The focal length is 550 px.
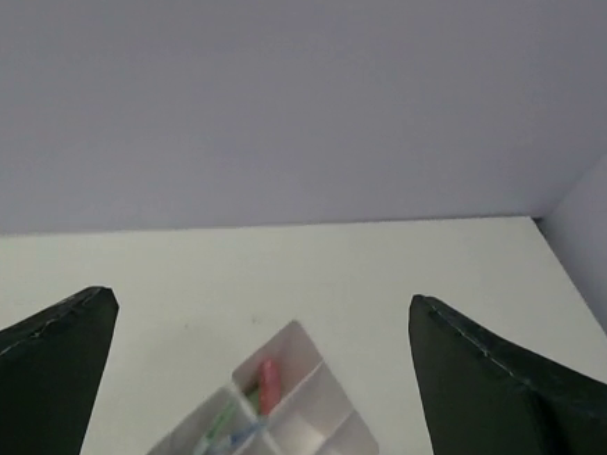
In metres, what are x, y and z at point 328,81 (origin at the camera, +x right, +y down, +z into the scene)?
(0.026, -0.155, 0.583)

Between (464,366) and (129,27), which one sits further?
(129,27)

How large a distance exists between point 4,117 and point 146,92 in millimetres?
136

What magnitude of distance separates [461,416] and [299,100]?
1.697ft

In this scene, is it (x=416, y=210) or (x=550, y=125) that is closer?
(x=550, y=125)

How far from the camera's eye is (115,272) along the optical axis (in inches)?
25.45

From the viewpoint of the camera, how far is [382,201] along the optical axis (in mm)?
790

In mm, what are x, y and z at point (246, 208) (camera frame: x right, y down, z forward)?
(-76, -25, 720)

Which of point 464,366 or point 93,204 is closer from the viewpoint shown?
point 464,366

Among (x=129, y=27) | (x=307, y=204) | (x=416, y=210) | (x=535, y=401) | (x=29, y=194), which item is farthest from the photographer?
(x=416, y=210)

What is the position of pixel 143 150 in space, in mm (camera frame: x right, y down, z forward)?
(-174, -84, 589)

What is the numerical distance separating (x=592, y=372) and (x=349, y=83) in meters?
0.518

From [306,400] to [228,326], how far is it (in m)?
0.144

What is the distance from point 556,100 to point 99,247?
606mm

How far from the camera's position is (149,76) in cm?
51.7

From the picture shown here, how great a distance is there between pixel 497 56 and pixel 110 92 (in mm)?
419

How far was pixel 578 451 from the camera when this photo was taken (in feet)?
0.219

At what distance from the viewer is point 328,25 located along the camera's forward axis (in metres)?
0.527

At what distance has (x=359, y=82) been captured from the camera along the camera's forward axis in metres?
0.596

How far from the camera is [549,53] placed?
638mm

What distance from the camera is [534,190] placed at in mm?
878

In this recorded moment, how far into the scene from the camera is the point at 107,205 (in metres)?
0.643

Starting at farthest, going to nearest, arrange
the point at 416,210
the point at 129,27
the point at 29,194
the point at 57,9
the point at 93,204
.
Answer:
the point at 416,210, the point at 93,204, the point at 29,194, the point at 129,27, the point at 57,9
